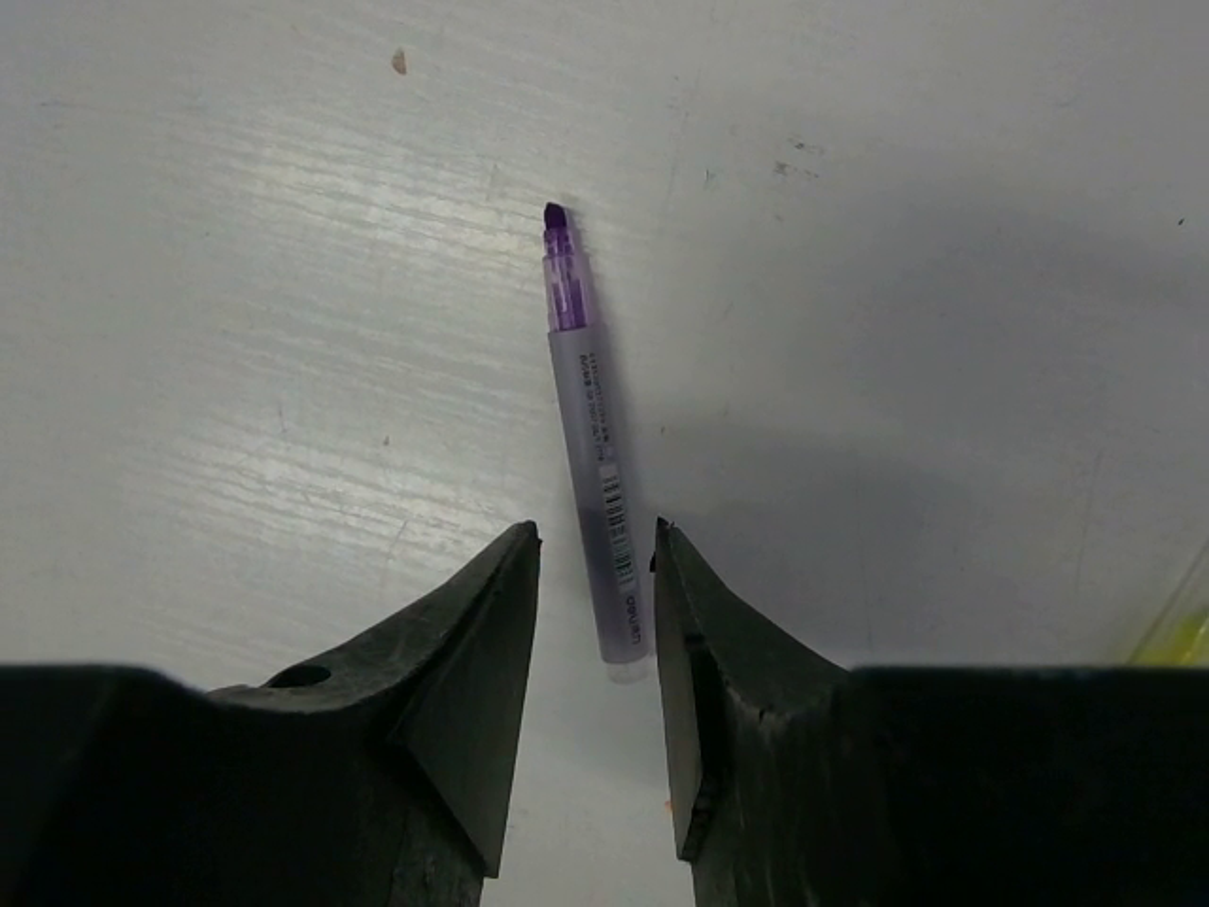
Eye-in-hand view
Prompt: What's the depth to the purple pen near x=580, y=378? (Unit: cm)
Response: Around 15.6 centimeters

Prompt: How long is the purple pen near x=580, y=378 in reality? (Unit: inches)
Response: Around 4.3 inches

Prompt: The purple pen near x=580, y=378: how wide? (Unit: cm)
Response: Around 1.0 centimeters

